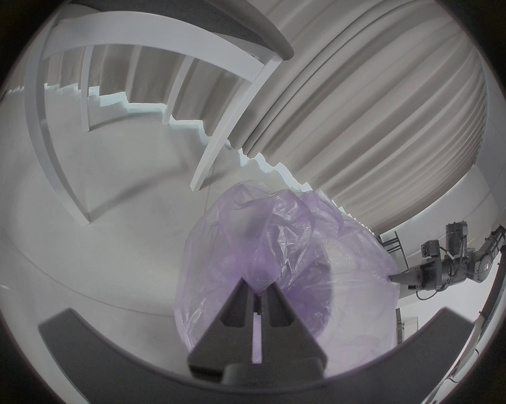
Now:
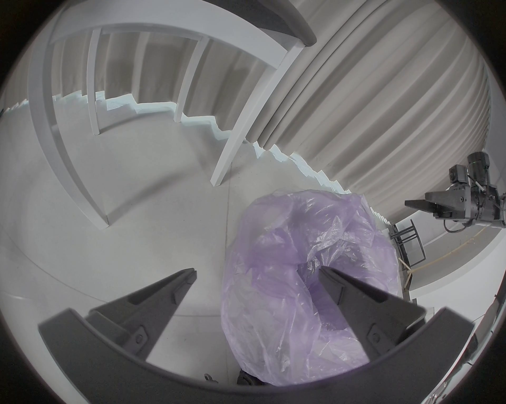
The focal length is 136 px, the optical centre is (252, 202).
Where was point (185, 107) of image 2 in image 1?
[174, 110]
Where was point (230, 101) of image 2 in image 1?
[218, 108]
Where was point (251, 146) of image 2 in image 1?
[236, 153]
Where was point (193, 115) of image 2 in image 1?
[181, 118]
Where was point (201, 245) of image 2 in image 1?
[174, 248]
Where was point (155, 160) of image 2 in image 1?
[138, 161]
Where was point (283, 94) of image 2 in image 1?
[270, 104]
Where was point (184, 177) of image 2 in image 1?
[165, 180]
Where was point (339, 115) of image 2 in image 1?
[326, 128]
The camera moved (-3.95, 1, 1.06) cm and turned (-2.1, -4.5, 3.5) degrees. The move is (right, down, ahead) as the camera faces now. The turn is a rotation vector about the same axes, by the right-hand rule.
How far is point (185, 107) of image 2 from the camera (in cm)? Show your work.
Same point in image 1: (174, 110)
Lens distortion: too large to triangulate
Depth ≈ 48.2 cm
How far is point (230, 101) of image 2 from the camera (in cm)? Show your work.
Same point in image 1: (218, 108)
Lens distortion: too large to triangulate
Depth ≈ 49.0 cm
